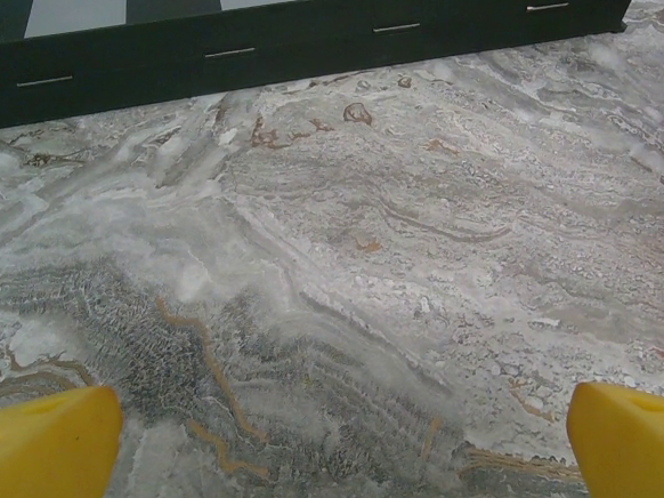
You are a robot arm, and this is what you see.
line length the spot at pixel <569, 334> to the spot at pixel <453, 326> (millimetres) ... 39
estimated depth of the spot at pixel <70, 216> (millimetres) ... 179
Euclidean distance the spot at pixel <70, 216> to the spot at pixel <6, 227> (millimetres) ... 24
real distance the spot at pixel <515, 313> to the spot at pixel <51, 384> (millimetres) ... 153
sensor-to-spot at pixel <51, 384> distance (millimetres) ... 141
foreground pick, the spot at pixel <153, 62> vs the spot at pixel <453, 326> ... spot at pixel <453, 326>
